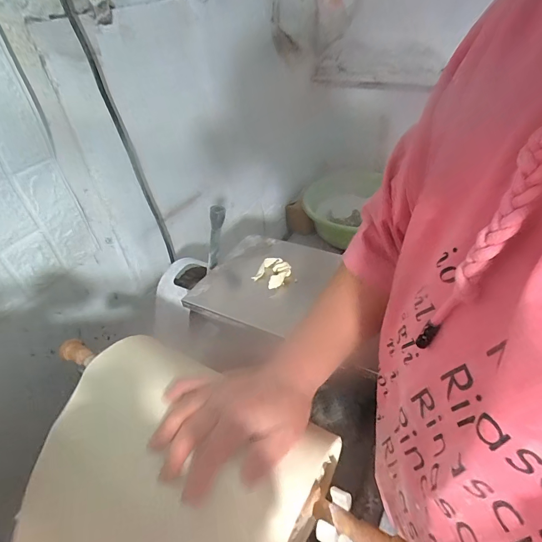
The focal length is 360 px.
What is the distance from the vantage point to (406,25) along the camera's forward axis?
1275 mm

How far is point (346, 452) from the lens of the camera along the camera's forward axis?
21.35 inches

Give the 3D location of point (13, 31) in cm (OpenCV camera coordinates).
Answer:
(-37.2, -34.6, 51.8)

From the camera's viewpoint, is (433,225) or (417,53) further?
(417,53)

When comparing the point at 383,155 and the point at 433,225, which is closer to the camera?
the point at 433,225

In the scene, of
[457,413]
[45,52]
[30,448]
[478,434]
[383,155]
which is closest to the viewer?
[478,434]

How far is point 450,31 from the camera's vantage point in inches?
53.26

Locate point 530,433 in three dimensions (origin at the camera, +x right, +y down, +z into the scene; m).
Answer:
(0.104, 0.066, 0.144)

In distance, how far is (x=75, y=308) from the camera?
0.75 metres

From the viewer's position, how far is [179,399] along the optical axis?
34.8 cm

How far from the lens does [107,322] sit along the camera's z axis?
32.64 inches

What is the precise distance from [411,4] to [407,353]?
1.44 meters

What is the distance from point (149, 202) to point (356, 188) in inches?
43.54

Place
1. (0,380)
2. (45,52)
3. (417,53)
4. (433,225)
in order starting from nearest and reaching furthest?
(433,225)
(45,52)
(0,380)
(417,53)

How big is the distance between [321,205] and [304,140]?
0.30m

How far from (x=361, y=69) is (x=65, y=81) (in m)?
1.14

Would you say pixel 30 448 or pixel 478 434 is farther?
pixel 30 448

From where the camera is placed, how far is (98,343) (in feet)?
2.68

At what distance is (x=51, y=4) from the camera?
1.776ft

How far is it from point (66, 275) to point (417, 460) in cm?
68.7

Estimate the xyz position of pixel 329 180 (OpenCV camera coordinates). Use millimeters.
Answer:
(272, -421, 1666)

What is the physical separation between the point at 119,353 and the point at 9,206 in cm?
35.3

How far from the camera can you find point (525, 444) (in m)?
0.15
